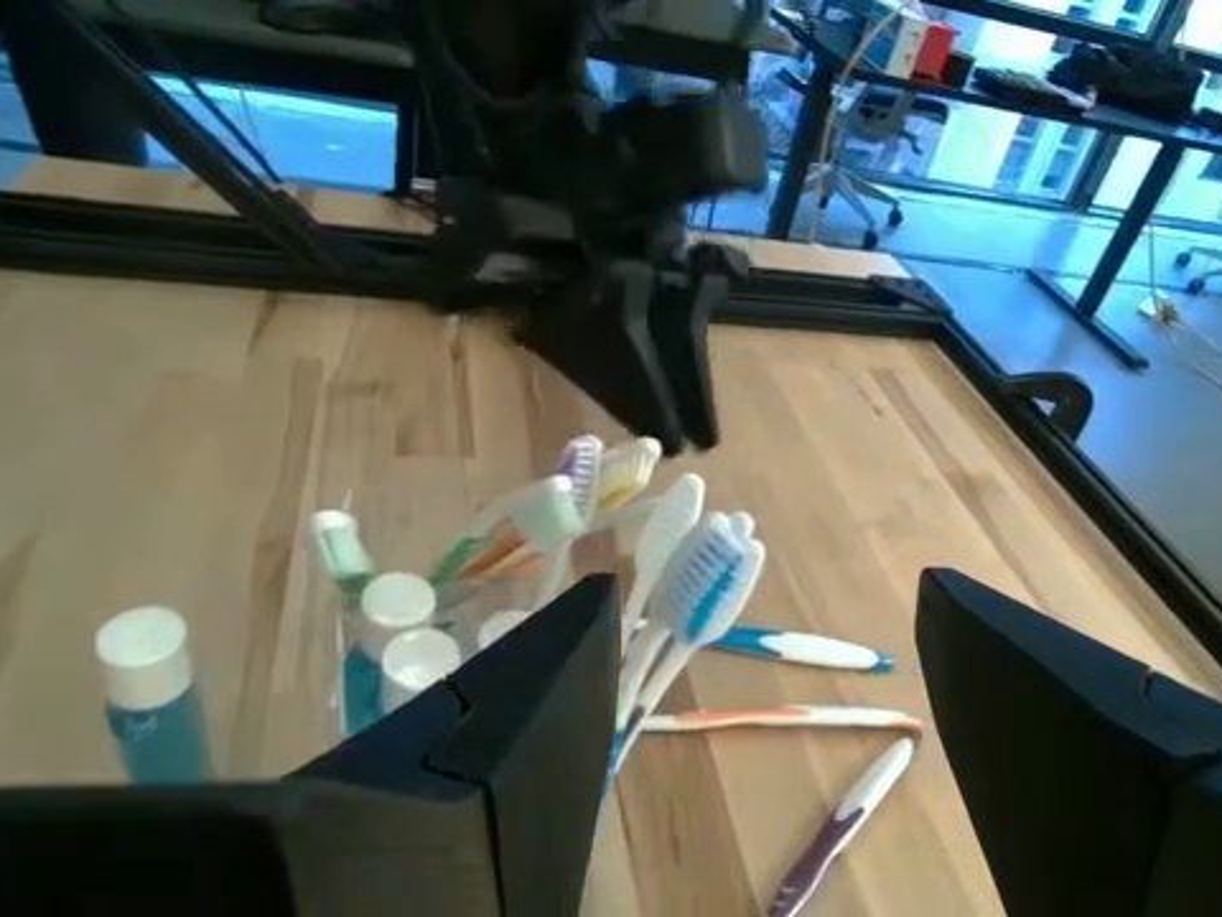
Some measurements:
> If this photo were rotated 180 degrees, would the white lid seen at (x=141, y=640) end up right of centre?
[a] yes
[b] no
a
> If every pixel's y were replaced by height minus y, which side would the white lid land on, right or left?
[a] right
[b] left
b
